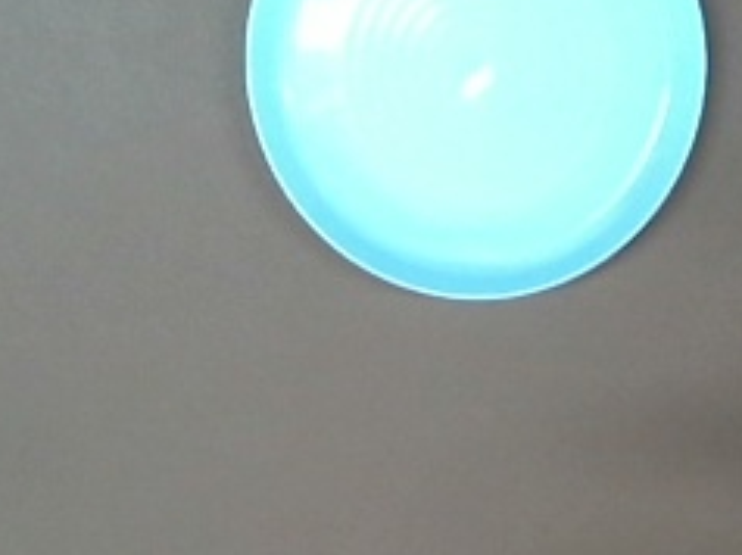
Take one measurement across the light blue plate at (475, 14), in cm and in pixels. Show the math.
Actual size ≈ 18.7 cm
Edge pixels: (247, 60), (706, 60)
Size in the image = 706 - 247 = 459 px
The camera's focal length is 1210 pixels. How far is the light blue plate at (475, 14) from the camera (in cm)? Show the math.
Distance from the camera = focal length * actual size / size in the image = 1210 * 18.7 / 459 = 49.3 cm
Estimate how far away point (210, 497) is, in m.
0.559
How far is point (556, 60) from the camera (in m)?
0.496
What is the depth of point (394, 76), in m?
0.500
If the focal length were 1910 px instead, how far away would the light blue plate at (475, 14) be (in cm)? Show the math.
Distance from the camera = focal length * actual size / size in the image = 1910 * 18.7 / 459 = 77.8 cm
